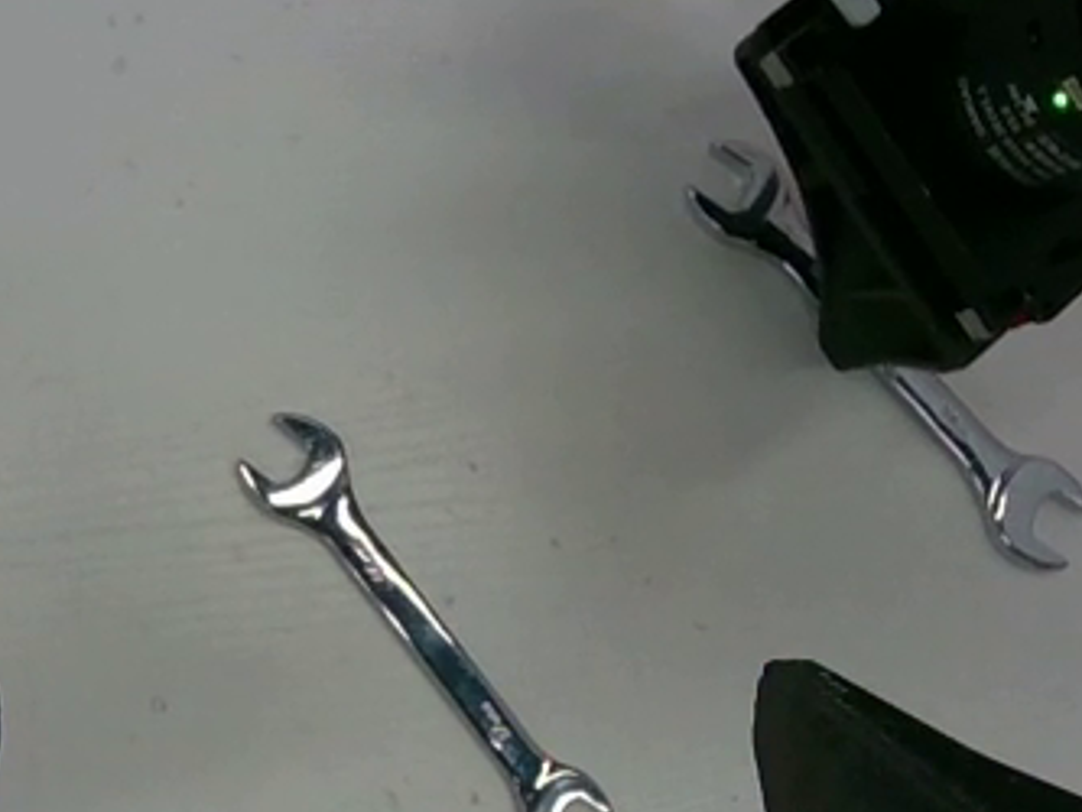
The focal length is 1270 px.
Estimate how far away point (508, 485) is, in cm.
36.9
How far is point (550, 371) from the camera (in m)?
0.377
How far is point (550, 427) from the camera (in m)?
0.374
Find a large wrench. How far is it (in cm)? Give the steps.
Pixel: (323, 505)
Opposite edges: (300, 474), (571, 806)
Size in pixels = √((571 − 300)² + (806 − 474)²) = 429 px
Physical size ≈ 12.0 cm
Distance = focal length × physical size / size in pixels = 1270 × 12.0 / 429 = 35.5 cm
